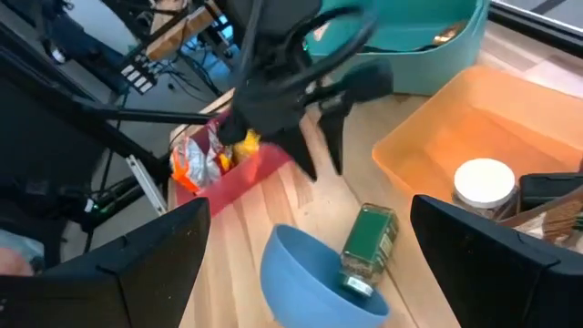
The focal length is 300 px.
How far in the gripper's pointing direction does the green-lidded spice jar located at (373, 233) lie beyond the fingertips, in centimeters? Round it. 20 cm or so.
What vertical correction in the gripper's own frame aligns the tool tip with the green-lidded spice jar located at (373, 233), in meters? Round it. The TCP, moving up or down in the gripper's frame to center on the green-lidded spice jar located at (373, 233), needs to go 0.15 m down.
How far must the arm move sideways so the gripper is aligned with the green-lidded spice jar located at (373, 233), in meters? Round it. Roughly 0.09 m to the right for the green-lidded spice jar located at (373, 233).
